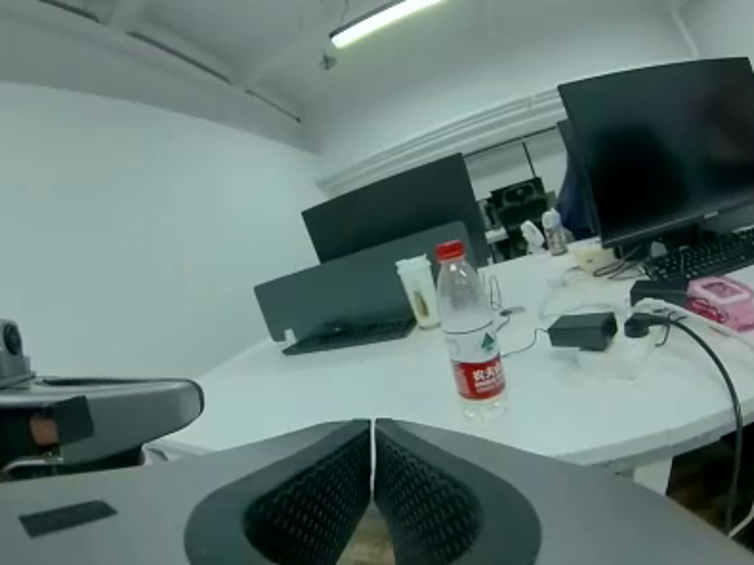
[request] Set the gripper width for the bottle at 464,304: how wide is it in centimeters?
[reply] 5.5 centimeters
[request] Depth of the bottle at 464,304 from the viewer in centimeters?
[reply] 32.0 centimeters
